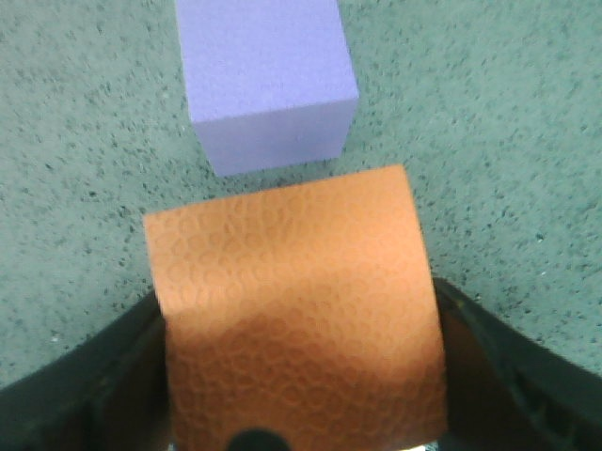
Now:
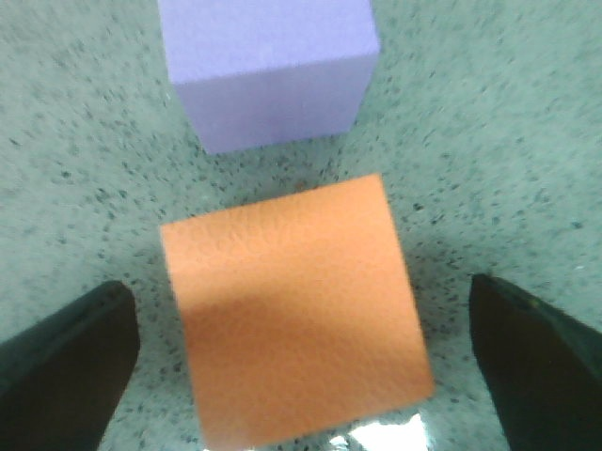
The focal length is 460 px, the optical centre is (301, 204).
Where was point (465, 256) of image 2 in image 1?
[441, 264]
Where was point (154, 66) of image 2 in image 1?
[171, 102]
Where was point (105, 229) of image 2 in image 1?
[126, 241]
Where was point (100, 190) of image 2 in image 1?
[122, 207]
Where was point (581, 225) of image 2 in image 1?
[543, 236]
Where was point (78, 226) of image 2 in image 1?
[104, 240]
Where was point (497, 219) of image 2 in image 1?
[469, 231]
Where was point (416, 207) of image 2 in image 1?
hidden
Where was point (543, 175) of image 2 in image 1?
[507, 194]
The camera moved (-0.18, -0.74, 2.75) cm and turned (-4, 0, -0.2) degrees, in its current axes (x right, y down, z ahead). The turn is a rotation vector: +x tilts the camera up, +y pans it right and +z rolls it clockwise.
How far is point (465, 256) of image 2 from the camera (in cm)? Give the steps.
In image 1: (441, 264)
Lens distortion: small
Corrected for the turn = (441, 264) rotated by (4, 0, 0.2) degrees = (440, 232)
Disparity in x = 440 - 465 = -25 px
Pixels from centre = 440 - 301 = 139 px
Depth = (focal length * move right - pixels from centre * move ahead) / disparity = (460 * (-0.18) - 139 * 2.75) / (-25) = (-82.8 - 382.25) / (-25) = -465.05 / (-25) = 18.6 cm
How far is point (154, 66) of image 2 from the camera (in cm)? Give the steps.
In image 1: (171, 102)
Lens distortion: small
Corrected for the turn = (171, 102) rotated by (4, 0, 0.2) degrees = (169, 67)
Disparity in x = 169 - 154 = 15 px
Pixels from centre = 169 - 301 = -132 px
Depth = (focal length * move right - pixels from centre * move ahead) / disparity = (460 * (-0.18) - (-132) * 2.75) / 15 = (-82.8 - (-363)) / 15 = 280.2 / 15 = 18.7 cm
